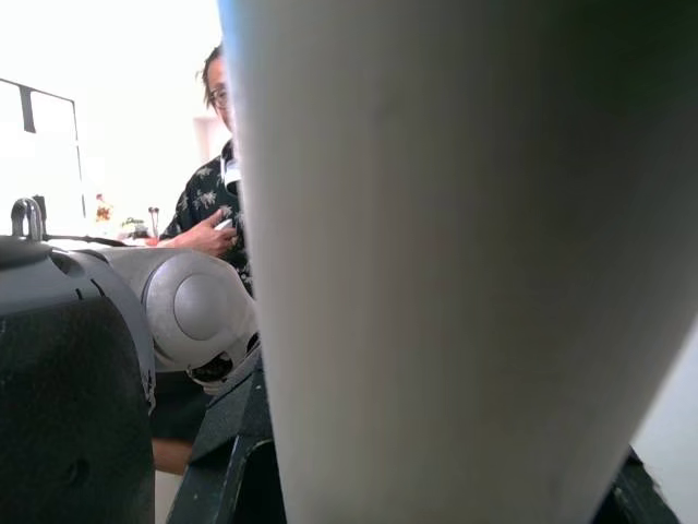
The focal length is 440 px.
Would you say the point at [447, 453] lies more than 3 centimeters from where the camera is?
Yes

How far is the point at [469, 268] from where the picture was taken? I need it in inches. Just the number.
1.9

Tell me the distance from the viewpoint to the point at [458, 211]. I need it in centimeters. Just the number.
4.5

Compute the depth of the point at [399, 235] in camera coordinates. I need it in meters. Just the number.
0.048

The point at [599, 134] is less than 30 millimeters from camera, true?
No

